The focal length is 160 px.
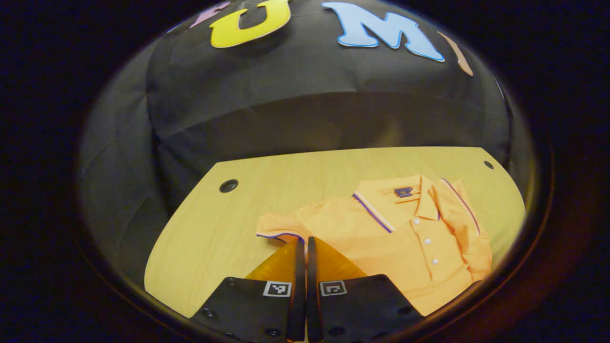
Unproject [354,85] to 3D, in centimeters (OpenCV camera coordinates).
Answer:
(13.8, -27.7, 33.8)

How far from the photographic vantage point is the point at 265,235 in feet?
0.546

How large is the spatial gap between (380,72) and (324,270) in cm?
50.0

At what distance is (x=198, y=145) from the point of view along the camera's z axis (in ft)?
1.644

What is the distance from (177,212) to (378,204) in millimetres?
465

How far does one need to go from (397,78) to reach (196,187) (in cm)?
70.0

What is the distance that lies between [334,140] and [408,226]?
1.072ft

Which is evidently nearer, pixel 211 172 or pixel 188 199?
pixel 188 199

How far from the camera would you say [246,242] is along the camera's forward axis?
0.213 meters

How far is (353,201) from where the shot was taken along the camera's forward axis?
0.839ft

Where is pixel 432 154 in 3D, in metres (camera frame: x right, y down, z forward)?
(0.400, -0.071, 0.344)

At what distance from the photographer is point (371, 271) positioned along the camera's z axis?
139 millimetres

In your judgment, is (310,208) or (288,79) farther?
(288,79)

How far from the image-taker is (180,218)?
266 millimetres

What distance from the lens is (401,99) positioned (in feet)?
1.084

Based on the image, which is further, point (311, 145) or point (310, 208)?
point (311, 145)

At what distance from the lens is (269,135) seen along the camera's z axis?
1.469ft

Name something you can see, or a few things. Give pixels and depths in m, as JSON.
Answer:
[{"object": "wooden table", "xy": [209, 238], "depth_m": 0.223}, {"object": "orange polo shirt", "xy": [405, 238], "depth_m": 0.169}]
